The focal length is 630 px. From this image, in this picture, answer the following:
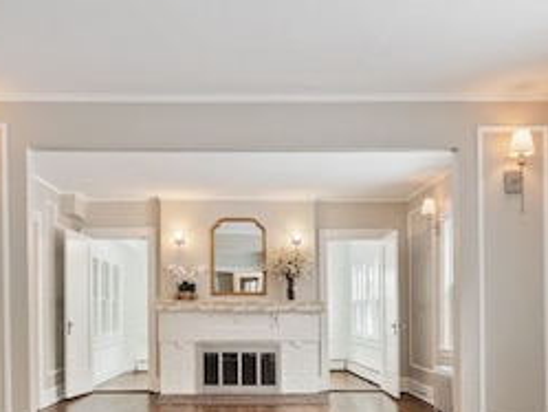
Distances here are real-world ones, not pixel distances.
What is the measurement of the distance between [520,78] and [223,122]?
6.56 ft

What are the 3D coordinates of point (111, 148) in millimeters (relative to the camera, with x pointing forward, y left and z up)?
(4596, 1147, 371)

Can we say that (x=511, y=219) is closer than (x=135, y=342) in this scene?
Yes

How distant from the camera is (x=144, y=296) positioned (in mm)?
11264

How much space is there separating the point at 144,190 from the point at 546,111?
16.1 feet

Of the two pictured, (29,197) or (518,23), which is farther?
(29,197)

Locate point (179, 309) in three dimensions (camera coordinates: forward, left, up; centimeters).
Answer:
(784, 119, -133)

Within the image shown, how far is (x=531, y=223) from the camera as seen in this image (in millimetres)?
4467

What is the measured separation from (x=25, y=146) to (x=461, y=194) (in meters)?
3.09

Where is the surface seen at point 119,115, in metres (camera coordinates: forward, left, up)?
(4.59, 1.07, 0.60)

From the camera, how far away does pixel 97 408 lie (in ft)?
22.6

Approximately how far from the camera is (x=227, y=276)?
8.25 meters

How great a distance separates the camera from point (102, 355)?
903 centimetres

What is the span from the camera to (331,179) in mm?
7288

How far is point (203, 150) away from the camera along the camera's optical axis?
4.60 m

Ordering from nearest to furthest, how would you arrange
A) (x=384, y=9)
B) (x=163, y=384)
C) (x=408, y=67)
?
1. (x=384, y=9)
2. (x=408, y=67)
3. (x=163, y=384)

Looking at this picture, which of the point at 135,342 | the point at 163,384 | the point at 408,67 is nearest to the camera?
the point at 408,67

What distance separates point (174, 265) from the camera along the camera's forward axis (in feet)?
27.0

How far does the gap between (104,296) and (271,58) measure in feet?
21.2

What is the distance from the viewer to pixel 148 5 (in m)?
3.32

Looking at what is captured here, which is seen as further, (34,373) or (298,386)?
(298,386)

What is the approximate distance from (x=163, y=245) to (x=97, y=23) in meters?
5.03

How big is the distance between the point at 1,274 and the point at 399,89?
9.98ft
